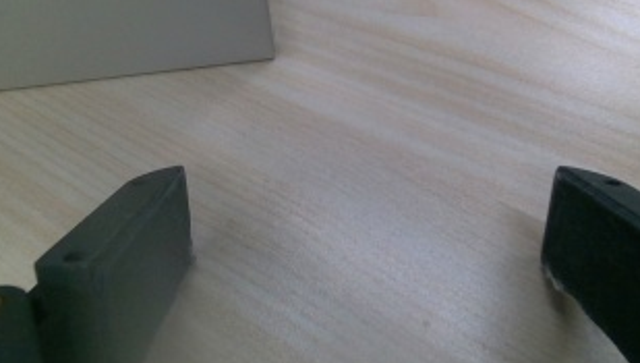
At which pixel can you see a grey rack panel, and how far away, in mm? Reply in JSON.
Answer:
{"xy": [75, 1], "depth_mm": 115}

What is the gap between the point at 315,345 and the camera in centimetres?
10.0

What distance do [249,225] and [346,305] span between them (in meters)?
0.031

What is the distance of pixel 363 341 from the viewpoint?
100 mm

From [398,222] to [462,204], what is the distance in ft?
0.057

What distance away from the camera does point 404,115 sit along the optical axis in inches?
4.94

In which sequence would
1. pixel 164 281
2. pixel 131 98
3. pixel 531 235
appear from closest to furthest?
pixel 164 281
pixel 531 235
pixel 131 98

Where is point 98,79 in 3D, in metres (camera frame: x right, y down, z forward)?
(-0.066, -0.030, 0.134)

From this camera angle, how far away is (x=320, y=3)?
14.5cm

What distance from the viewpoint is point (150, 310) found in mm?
76

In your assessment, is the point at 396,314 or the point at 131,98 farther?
the point at 131,98

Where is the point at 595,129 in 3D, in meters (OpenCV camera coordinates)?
(0.076, -0.014, 0.122)

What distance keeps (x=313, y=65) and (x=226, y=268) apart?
0.065 metres

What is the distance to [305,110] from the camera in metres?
0.127

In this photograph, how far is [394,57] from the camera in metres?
0.135

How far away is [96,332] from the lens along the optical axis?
63 millimetres

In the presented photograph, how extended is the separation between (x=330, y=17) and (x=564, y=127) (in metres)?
0.077

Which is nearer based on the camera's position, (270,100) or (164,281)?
(164,281)
